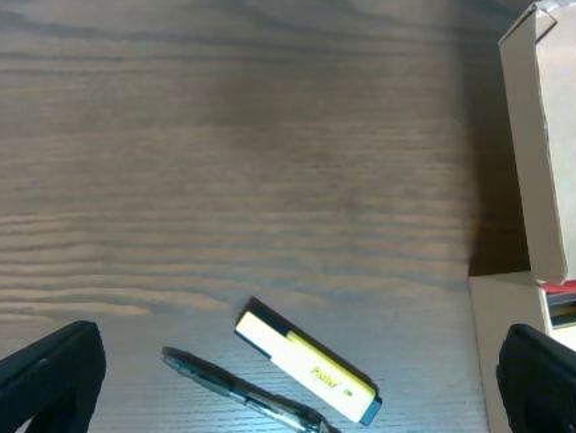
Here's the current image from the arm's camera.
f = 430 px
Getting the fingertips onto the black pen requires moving 5.7 cm to the left, 18.4 cm down and 14.4 cm forward.
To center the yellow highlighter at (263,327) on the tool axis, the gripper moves 2.4 cm to the left and 14.7 cm down.
